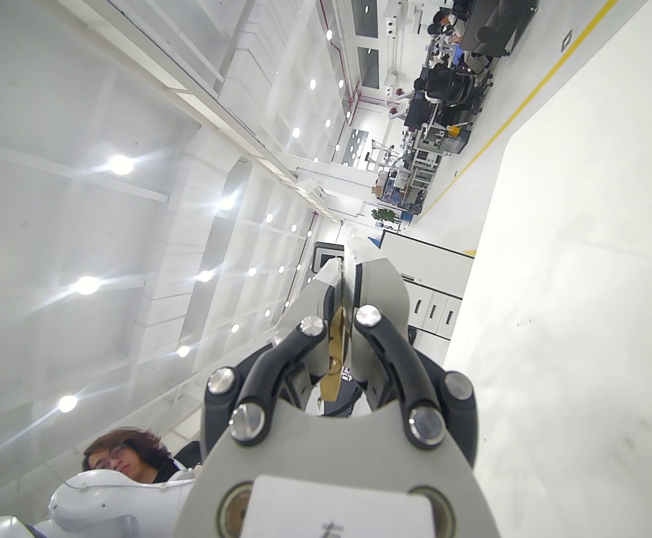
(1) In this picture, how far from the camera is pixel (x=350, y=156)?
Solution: 6.98 m
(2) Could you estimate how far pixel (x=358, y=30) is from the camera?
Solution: 6.28 m
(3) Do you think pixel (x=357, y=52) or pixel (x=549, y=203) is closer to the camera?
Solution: Pixel (x=549, y=203)
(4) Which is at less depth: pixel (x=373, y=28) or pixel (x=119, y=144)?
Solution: Pixel (x=119, y=144)
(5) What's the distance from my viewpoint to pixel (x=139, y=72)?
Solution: 2.48 m
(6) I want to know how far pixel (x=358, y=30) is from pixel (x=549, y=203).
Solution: 8.53 m
